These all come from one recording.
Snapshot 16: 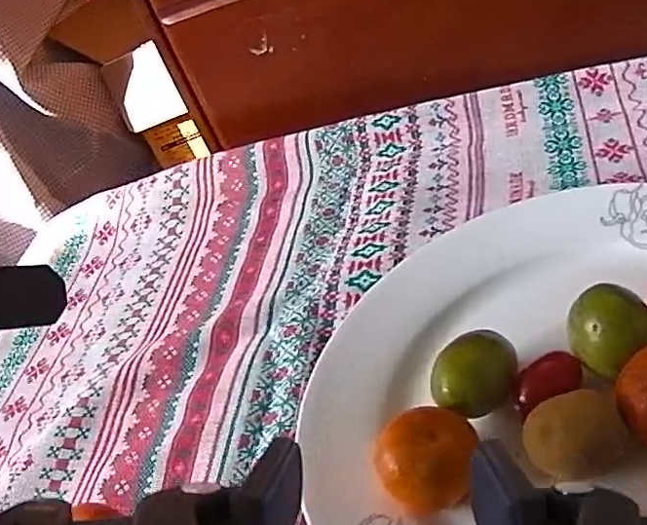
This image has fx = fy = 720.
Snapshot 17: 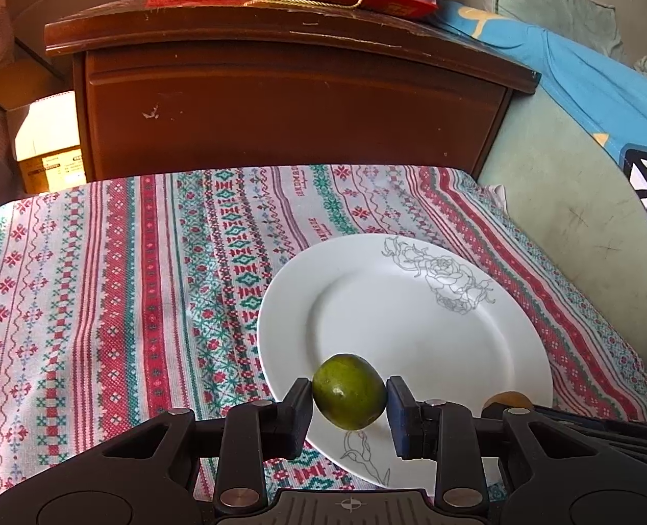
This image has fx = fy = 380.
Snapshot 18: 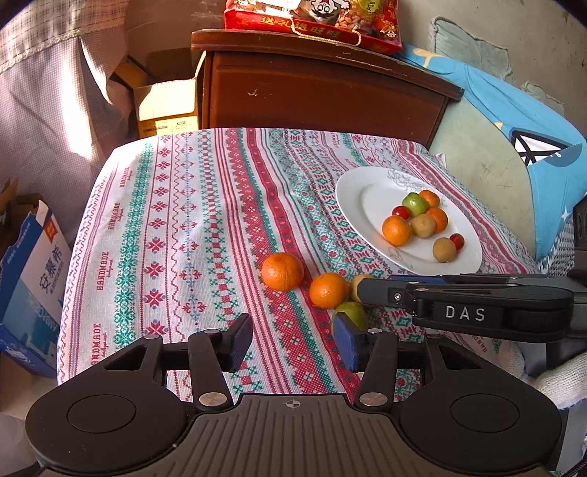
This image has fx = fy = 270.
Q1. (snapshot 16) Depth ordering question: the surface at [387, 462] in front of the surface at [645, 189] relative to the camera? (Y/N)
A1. Y

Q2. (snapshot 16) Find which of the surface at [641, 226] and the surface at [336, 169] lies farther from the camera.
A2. The surface at [336, 169] is more distant.

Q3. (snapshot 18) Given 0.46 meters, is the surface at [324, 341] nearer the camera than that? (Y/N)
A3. Y

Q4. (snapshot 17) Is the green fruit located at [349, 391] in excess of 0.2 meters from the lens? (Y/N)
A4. N

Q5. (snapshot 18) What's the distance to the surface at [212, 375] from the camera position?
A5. It's 0.071 meters away.

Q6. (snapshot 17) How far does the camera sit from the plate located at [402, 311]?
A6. Approximately 0.267 meters.

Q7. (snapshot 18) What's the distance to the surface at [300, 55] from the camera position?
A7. That's 0.317 meters.

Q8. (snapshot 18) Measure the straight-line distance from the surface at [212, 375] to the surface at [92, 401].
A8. ~0.036 meters

